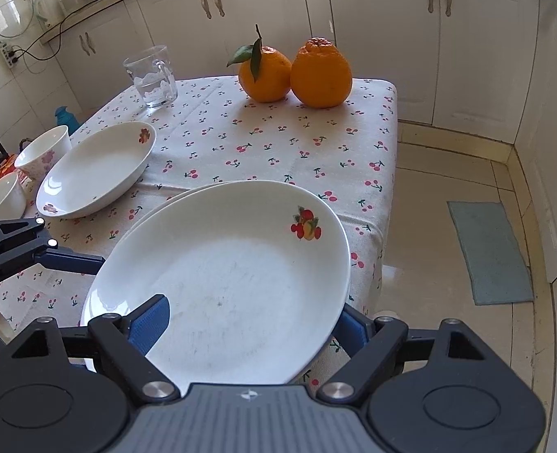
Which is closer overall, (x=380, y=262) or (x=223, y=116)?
(x=380, y=262)

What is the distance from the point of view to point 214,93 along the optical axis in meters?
0.46

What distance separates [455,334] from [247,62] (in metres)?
0.39

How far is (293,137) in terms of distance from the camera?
0.34m

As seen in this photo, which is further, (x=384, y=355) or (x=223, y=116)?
(x=223, y=116)

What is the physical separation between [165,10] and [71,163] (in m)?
1.07

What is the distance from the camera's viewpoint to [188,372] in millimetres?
139

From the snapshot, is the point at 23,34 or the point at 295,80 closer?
the point at 295,80

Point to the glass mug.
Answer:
(153, 77)

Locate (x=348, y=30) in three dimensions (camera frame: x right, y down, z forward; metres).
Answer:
(0.264, -0.687, 0.896)

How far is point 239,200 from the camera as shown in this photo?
0.20m

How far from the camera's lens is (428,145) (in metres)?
1.12

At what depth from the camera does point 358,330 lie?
10.2 centimetres

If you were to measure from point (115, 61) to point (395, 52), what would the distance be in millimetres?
1360

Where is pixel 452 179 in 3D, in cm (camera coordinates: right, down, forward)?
(65.5, -17.6, 100.3)

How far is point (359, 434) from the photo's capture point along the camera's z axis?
0.04 meters

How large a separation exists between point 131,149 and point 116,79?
1419 millimetres

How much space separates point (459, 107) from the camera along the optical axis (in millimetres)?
950
